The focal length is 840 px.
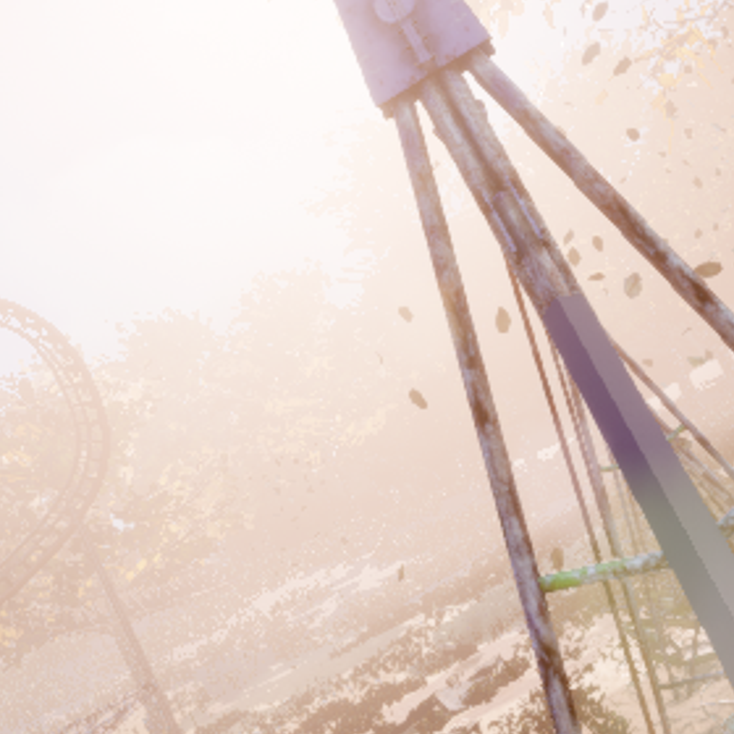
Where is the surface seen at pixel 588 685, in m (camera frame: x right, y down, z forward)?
(4.82, 6.86, 17.34)

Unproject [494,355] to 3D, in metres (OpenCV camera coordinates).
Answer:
(11.78, -0.98, 74.39)

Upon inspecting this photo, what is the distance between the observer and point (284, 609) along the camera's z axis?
64.9m

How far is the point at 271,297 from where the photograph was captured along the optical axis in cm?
8093

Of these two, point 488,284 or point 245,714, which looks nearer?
point 245,714

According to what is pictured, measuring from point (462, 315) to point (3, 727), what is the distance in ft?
232

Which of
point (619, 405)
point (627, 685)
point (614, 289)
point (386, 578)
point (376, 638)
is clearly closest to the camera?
point (619, 405)

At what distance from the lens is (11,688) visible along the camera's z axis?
76710 mm

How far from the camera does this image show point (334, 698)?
3222 centimetres

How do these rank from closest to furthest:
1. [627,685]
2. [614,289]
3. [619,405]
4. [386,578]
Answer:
1. [619,405]
2. [627,685]
3. [386,578]
4. [614,289]

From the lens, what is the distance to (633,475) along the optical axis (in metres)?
1.85

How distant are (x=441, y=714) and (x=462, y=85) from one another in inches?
792

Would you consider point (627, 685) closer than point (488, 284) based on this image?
Yes

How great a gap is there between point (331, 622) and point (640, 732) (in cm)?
4479

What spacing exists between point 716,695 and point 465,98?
1297 cm

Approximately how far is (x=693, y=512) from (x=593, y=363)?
1.53 feet

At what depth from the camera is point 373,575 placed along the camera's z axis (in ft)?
212

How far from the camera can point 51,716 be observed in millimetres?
61435

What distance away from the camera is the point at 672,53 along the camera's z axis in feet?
87.9

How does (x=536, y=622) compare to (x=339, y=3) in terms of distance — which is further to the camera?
(x=339, y=3)

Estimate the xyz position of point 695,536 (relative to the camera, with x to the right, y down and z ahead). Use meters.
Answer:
(0.70, 0.36, 1.68)

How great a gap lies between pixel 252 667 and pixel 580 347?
2129 inches

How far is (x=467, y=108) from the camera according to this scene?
8.79 feet
